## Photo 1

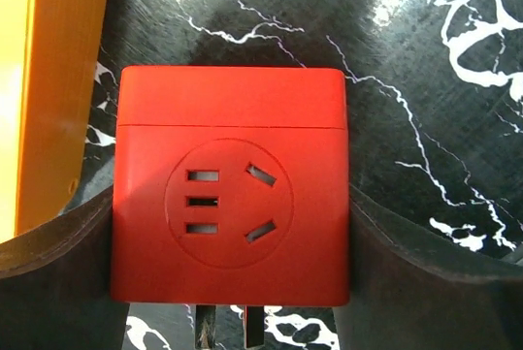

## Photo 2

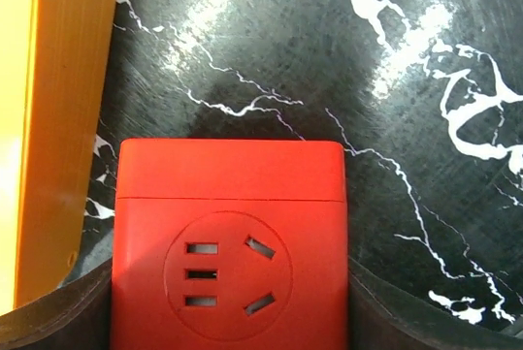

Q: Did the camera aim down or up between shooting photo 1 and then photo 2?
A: up
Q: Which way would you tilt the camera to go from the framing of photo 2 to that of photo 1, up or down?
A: down
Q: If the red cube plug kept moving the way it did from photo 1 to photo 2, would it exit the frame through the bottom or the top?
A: the bottom
